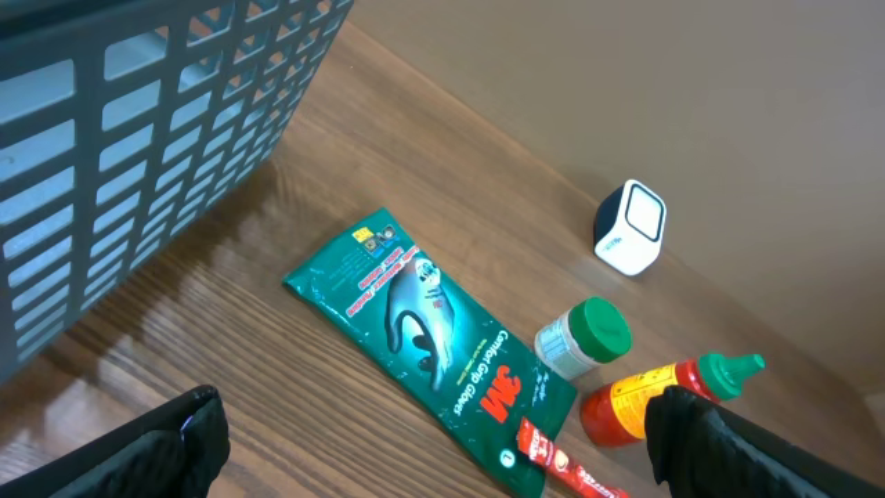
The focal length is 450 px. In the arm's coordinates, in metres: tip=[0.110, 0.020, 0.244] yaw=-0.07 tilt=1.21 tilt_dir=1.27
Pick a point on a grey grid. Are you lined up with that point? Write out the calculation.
Grey grid: pixel (69, 282)
Where the gripper would land if lowered vertically: below the picture
Error right in the picture ≈ -0.121 m
Error up in the picture ≈ 0.103 m
Picture right, in the arm's axes = (cos(yaw), sin(yaw)) = (cos(-0.07), sin(-0.07)) = (0.998, -0.070)
Picture up, in the arm's axes = (-sin(yaw), cos(yaw)) = (0.070, 0.998)
Move = error right × picture right + error up × picture up = -0.121 × (0.998, -0.070) + 0.103 × (0.070, 0.998) = (-0.114, 0.111) m
Target = tip + move = (0.110, 0.020) + (-0.114, 0.111) = (-0.004, 0.131) m
Length of the move = √((-0.114)² + 0.111²) = 0.159 m
Lined up (within 0.02 m)? 0.159 ≥ 0.02, so no
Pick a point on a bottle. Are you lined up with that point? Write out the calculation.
Bottle: pixel (585, 339)
Where the gripper would land if lowered vertically: below the picture
Error right in the picture ≈ 0.275 m
Error up in the picture ≈ 0.180 m
Picture right, in the arm's axes = (cos(yaw), sin(yaw)) = (cos(-0.07), sin(-0.07)) = (0.998, -0.070)
Picture up, in the arm's axes = (-sin(yaw), cos(yaw)) = (0.070, 0.998)
Move = error right × picture right + error up × picture up = 0.275 × (0.998, -0.070) + 0.180 × (0.070, 0.998) = (0.287, 0.160) m
Target = tip + move = (0.110, 0.020) + (0.287, 0.160) = (0.397, 0.180) m
Length of the move = √(0.287² + 0.160²) = 0.329 m
Lined up (within 0.02 m)? 0.329 ≥ 0.02, so no
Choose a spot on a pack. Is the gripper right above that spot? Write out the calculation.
Pack: pixel (374, 282)
Where the gripper would land if lowered vertically: below the picture
Error right in the picture ≈ 0.068 m
Error up in the picture ≈ 0.205 m
Picture right, in the arm's axes = (cos(yaw), sin(yaw)) = (cos(-0.07), sin(-0.07)) = (0.998, -0.070)
Picture up, in the arm's axes = (-sin(yaw), cos(yaw)) = (0.070, 0.998)
Move = error right × picture right + error up × picture up = 0.068 × (0.998, -0.070) + 0.205 × (0.070, 0.998) = (0.082, 0.200) m
Target = tip + move = (0.110, 0.020) + (0.082, 0.200) = (0.192, 0.220) m
Length of the move = √(0.082² + 0.200²) = 0.216 m
Lined up (within 0.02 m)? 0.216 ≥ 0.02, so no
